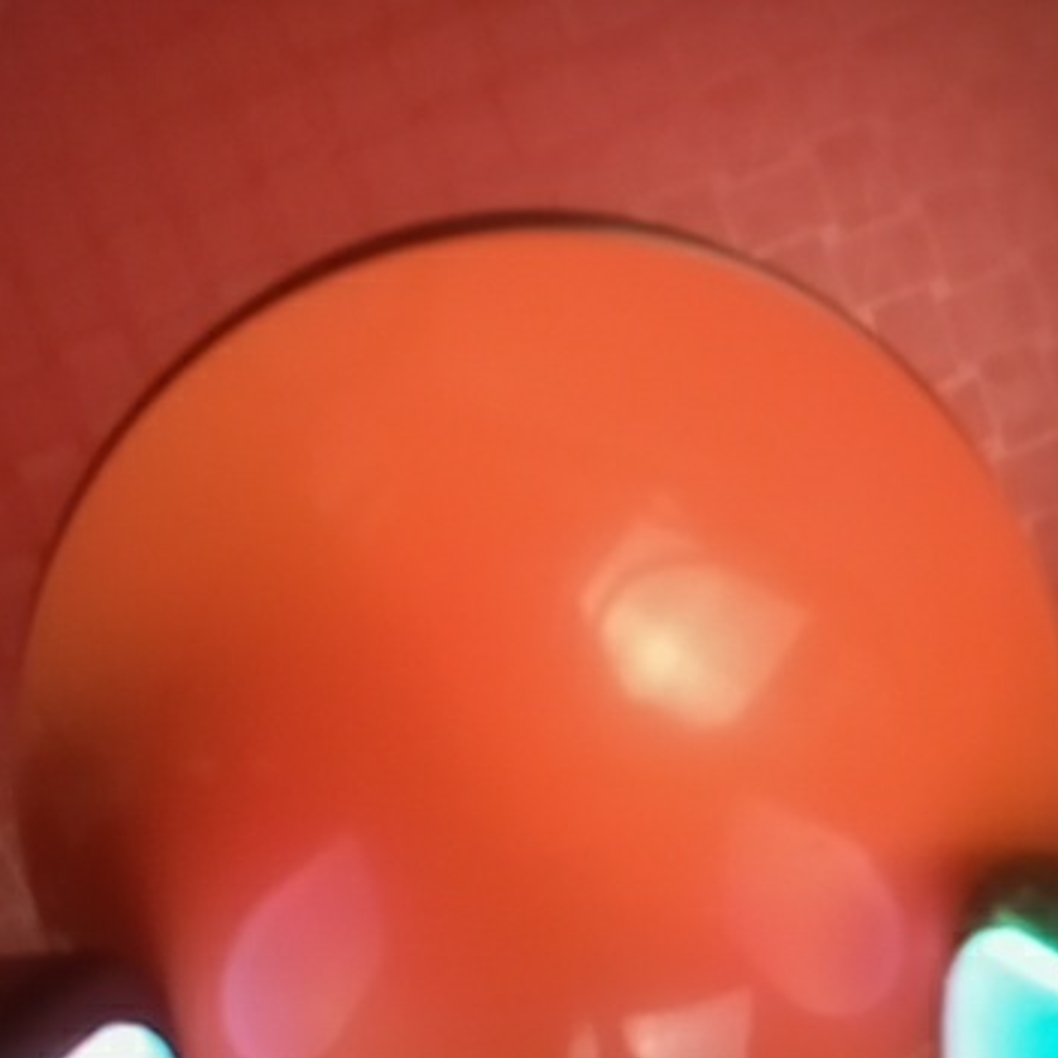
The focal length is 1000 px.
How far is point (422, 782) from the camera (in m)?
0.061
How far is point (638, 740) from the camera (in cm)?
6.1
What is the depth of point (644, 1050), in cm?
6.3
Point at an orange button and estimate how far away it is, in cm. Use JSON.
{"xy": [557, 737], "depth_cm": 6.0}
